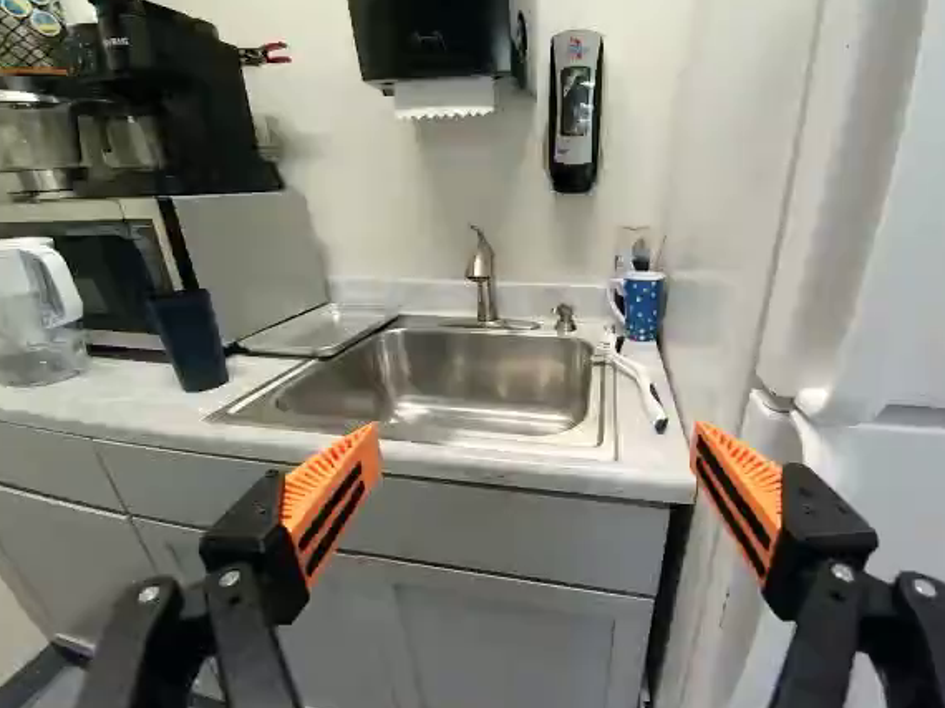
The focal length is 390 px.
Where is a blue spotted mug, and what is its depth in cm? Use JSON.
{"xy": [640, 287], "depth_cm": 81.9}
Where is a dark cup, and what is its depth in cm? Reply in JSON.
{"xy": [183, 315], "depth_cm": 62.5}
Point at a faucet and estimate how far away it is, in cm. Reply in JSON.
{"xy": [481, 262], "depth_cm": 95.1}
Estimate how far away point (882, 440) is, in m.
0.263
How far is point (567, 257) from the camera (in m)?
0.992
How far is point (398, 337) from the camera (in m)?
0.961
